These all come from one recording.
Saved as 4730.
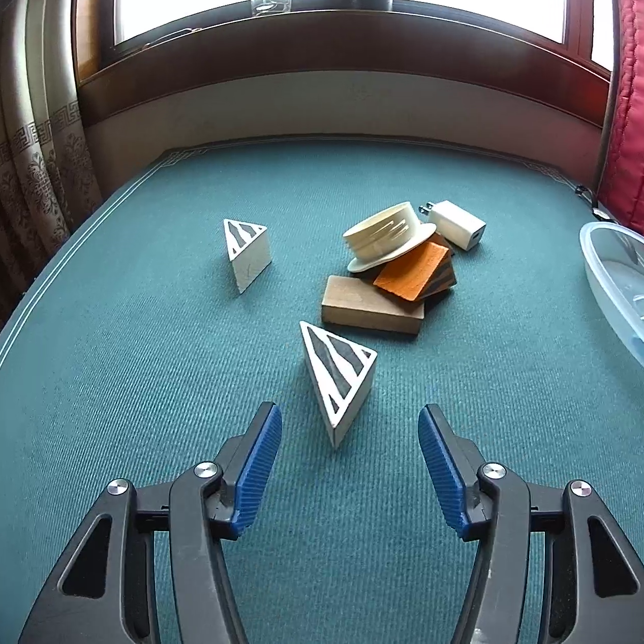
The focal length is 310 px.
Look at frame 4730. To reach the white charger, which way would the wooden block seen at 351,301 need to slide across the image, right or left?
right
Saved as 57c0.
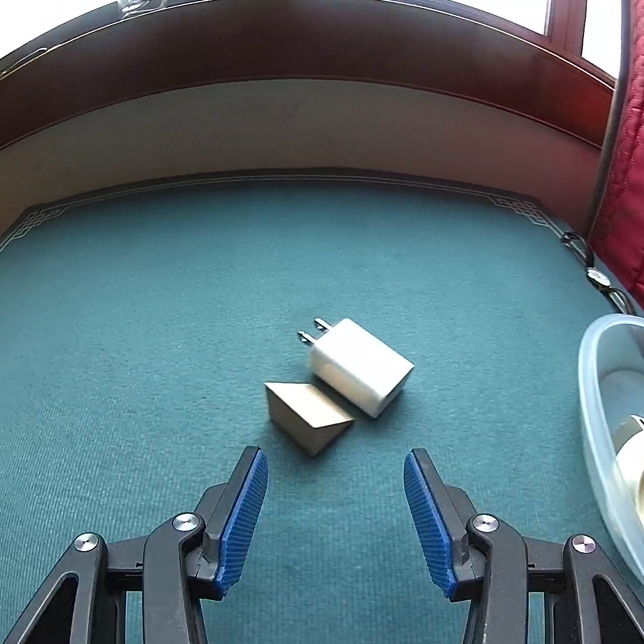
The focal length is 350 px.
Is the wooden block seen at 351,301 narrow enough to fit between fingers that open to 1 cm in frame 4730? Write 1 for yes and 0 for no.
0
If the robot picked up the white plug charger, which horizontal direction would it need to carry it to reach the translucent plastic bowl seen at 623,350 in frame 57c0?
right
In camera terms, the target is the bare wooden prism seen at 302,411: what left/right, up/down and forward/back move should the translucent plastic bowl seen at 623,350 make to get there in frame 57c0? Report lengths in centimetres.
23.6 cm to the left / 3.0 cm down / 6.1 cm back
